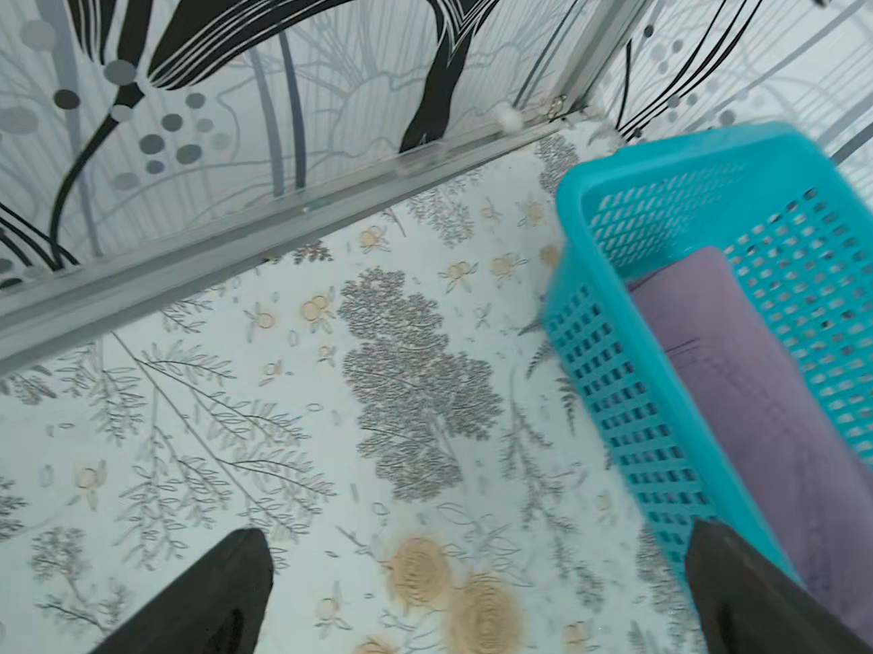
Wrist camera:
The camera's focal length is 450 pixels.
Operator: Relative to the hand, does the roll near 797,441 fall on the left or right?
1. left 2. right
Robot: 2
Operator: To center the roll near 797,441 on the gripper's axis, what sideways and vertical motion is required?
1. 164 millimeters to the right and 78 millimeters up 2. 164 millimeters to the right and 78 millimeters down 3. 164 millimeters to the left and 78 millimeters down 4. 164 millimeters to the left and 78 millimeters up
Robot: 2
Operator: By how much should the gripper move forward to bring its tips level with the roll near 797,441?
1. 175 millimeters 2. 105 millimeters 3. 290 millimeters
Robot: 2
